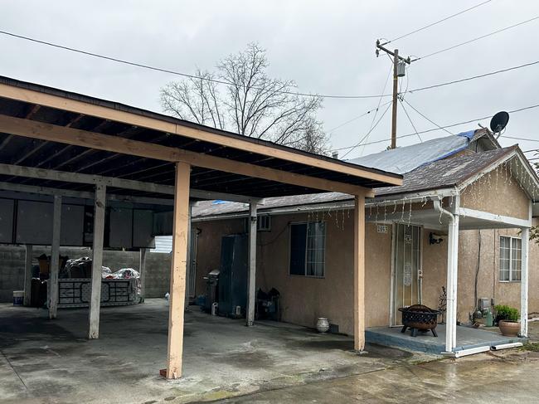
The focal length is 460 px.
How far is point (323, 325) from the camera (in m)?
9.180
